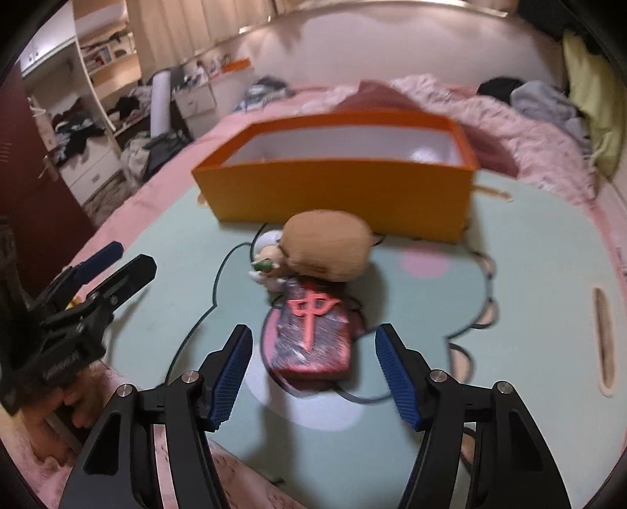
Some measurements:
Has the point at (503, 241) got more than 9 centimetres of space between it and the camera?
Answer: yes
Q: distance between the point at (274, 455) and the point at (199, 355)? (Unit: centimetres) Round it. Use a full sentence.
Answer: The segment joining the point at (274, 455) and the point at (199, 355) has a length of 9 centimetres.
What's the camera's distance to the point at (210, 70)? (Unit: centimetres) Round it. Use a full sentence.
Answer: The point at (210, 70) lies at roughly 107 centimetres from the camera.
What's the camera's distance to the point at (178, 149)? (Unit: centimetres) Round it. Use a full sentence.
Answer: In this image, the depth of the point at (178, 149) is roughly 139 centimetres.
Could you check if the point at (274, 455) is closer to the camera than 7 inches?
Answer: yes
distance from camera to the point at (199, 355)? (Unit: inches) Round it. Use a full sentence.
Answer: The point at (199, 355) sits 6 inches from the camera.
